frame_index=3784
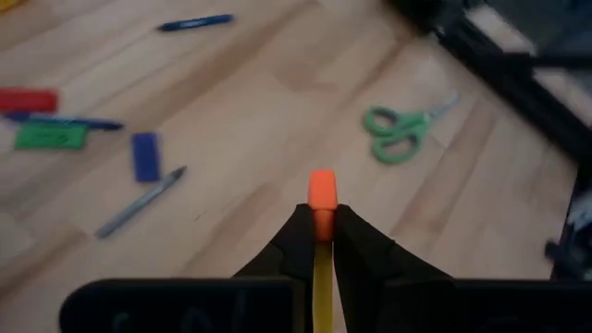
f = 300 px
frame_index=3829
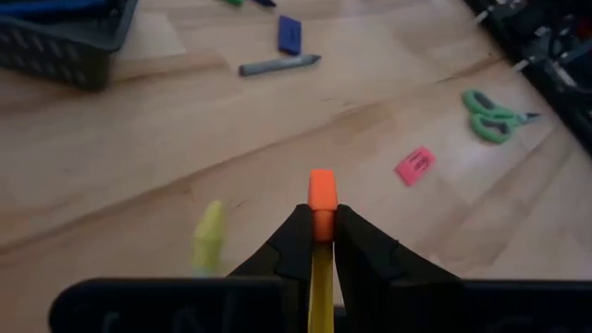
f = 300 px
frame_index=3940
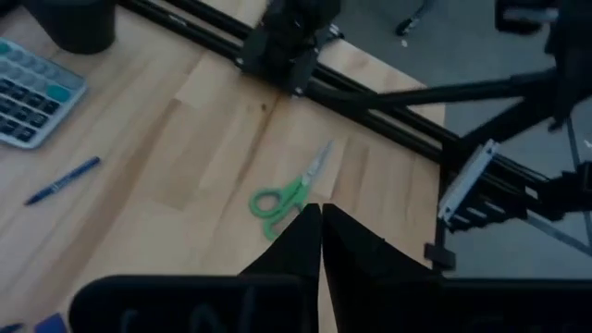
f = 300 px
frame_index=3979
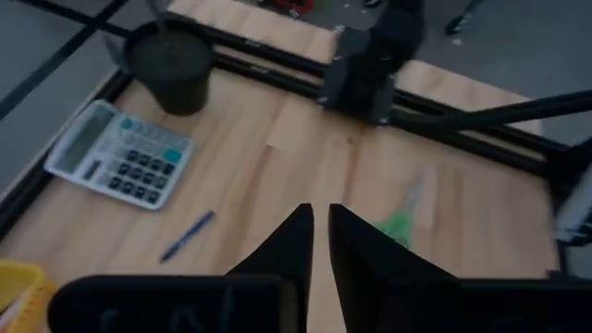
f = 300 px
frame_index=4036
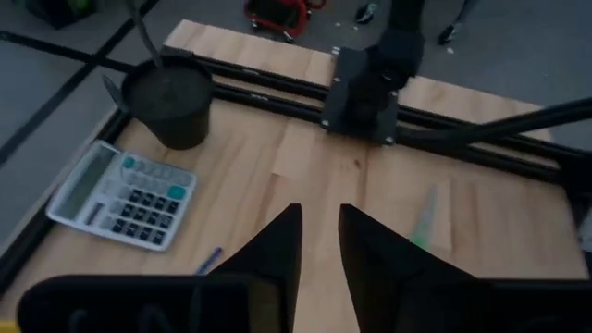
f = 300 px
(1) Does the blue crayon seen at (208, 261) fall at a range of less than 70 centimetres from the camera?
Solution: Yes.
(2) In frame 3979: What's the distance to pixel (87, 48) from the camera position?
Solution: The photo places pixel (87, 48) at a depth of 161.8 centimetres.
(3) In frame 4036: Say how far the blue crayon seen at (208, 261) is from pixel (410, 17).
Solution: The distance separating the blue crayon seen at (208, 261) and pixel (410, 17) is roughly 38.6 centimetres.
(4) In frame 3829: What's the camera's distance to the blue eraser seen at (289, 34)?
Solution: The distance from the camera to the blue eraser seen at (289, 34) comes out to 28.0 centimetres.
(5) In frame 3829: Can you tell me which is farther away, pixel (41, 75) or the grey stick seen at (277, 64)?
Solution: Ranking pixel (41, 75) and the grey stick seen at (277, 64) by depth, the farther comes out as the grey stick seen at (277, 64).
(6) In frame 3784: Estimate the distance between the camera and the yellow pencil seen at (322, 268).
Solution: In camera coordinates, the yellow pencil seen at (322, 268) has a depth of 9.4 centimetres.
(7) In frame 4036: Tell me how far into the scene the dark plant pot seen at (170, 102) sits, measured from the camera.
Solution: Judging by eye, the dark plant pot seen at (170, 102) is 39.8 centimetres from the camera.
